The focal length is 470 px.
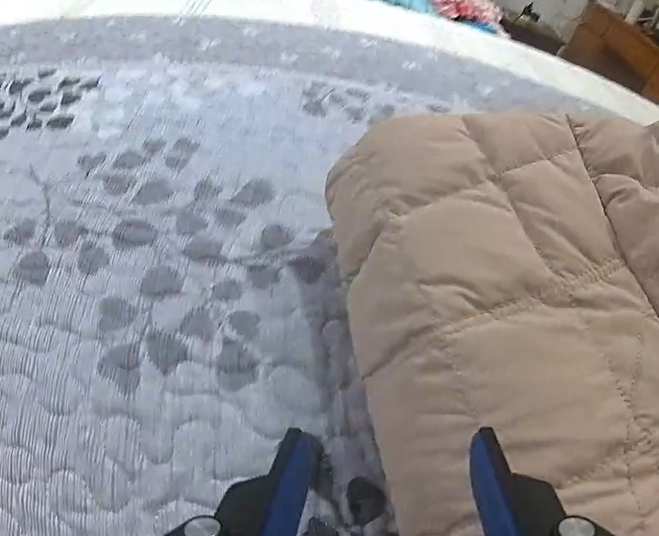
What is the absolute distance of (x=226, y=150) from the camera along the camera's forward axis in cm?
31.3

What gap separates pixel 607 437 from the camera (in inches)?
4.86

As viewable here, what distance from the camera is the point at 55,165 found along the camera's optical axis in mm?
269

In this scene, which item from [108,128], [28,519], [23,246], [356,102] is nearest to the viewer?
[28,519]

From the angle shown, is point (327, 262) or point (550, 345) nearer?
point (550, 345)

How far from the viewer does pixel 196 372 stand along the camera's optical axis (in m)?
0.202

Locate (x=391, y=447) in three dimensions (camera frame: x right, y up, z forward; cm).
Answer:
(2.1, -6.2, 15.3)

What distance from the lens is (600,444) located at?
12.2 cm

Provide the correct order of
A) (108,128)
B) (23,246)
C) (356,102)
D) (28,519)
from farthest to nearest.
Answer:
1. (356,102)
2. (108,128)
3. (23,246)
4. (28,519)

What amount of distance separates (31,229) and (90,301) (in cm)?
6.7

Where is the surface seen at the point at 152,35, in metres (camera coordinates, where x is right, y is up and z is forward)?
(-0.187, 0.241, 0.420)

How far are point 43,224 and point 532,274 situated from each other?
9.93 inches

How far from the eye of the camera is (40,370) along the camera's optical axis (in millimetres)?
185

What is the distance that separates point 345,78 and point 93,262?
282 mm

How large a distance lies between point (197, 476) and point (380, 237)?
121 millimetres

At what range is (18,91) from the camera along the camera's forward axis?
32.4cm

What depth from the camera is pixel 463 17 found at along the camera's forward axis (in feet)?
4.860

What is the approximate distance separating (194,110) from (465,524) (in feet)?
1.057

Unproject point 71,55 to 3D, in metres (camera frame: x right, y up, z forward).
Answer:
(-0.254, 0.211, 0.374)

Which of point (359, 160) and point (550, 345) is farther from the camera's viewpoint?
point (359, 160)

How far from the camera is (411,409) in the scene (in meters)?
0.151

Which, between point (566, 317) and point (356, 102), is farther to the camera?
point (356, 102)

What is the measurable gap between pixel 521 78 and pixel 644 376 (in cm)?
50.0
